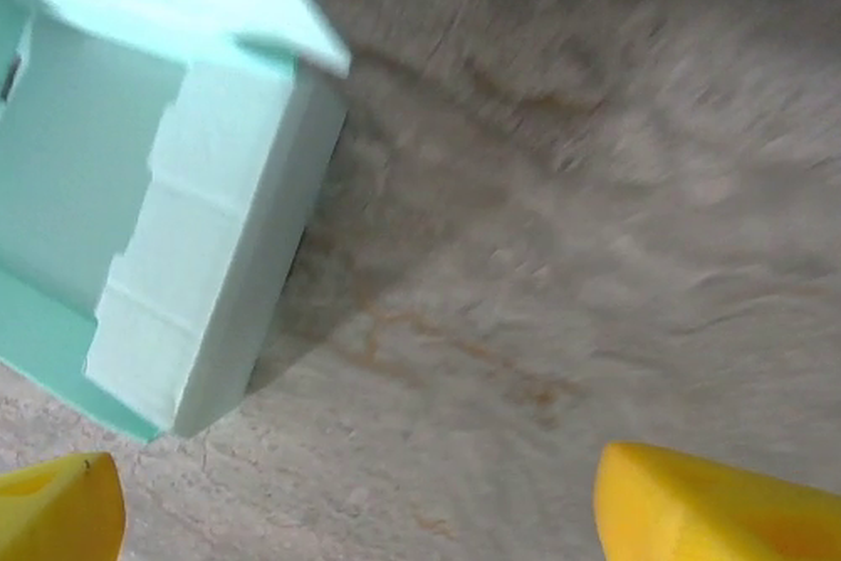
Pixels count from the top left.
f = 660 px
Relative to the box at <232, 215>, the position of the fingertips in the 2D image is lower.
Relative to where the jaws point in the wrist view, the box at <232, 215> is 0.004 m up.
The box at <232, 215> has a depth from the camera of 0.168 m.
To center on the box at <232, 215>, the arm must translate left.
